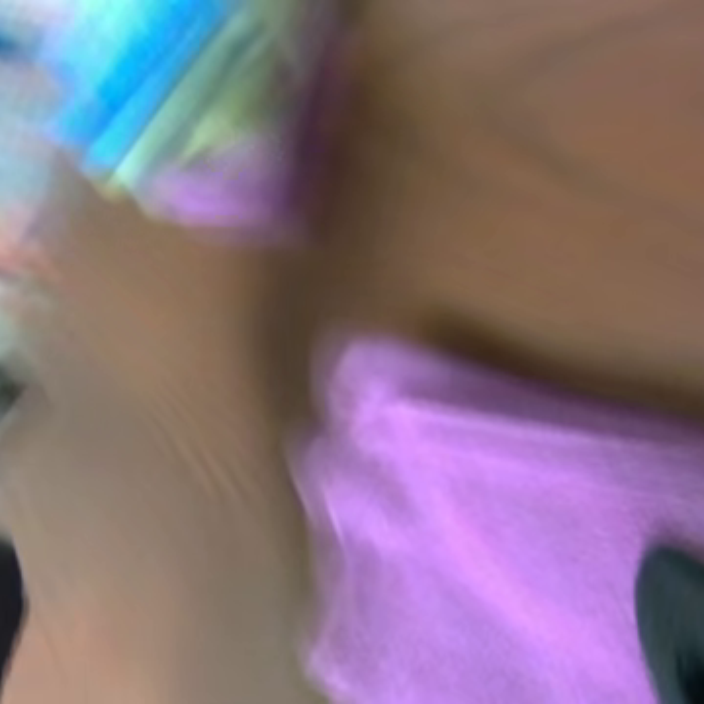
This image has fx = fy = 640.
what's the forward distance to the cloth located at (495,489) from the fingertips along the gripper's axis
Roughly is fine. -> 10 centimetres forward.
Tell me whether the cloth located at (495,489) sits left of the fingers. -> no
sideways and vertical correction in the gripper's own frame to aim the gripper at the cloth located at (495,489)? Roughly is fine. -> 6 centimetres right, 6 centimetres down.
